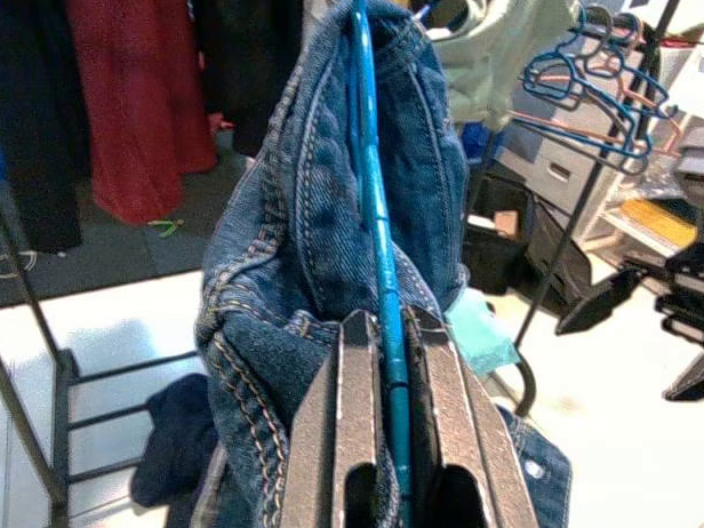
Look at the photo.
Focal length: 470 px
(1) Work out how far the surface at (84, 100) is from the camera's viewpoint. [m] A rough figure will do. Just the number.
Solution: 0.49
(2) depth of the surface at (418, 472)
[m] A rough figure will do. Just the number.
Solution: 0.07
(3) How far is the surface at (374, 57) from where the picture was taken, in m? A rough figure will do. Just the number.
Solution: 0.16
